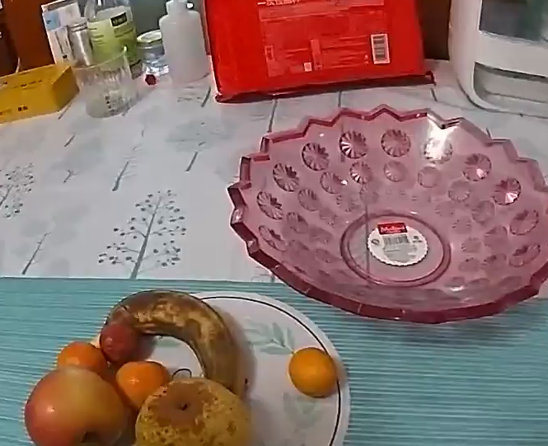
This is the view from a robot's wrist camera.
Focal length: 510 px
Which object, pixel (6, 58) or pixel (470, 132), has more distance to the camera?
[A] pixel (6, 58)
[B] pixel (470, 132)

A

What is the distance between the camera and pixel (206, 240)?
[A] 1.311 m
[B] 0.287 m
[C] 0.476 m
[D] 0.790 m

C

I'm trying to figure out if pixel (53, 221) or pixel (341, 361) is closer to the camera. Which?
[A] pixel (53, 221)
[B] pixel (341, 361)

B

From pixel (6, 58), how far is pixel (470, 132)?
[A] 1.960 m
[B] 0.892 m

A

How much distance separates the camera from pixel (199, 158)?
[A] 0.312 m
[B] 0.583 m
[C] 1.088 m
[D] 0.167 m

B

